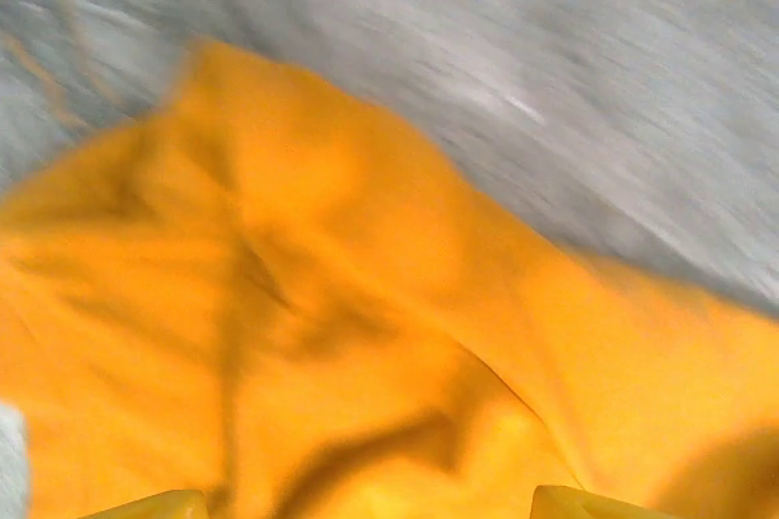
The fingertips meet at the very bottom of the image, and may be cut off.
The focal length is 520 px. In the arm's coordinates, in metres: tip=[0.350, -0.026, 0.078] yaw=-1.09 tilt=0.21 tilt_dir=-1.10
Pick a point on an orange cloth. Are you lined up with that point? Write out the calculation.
Orange cloth: at (253, 300)
Going straight down, the gripper lands at: (318, 348)
Offset right in the image ≈ -0.017 m
Offset up in the image ≈ 0.015 m
Image right, in the arm's axes = (cos(yaw), sin(yaw)) = (cos(-1.09), sin(-1.09)) = (0.462, -0.887)
Image up, in the arm's axes = (-sin(yaw), cos(yaw)) = (0.887, 0.462)
Move = offset right × image right + offset up × image up = -0.017 × (0.462, -0.887) + 0.015 × (0.887, 0.462) = (0.005, 0.022) m
New position = tip + move = (0.350, -0.026) + (0.005, 0.022) = (0.355, -0.004) m
Distance to move = √(0.005² + 0.022²) = 0.023 m
Lined up (within 0.02 m)? 0.023 ≥ 0.02, so no
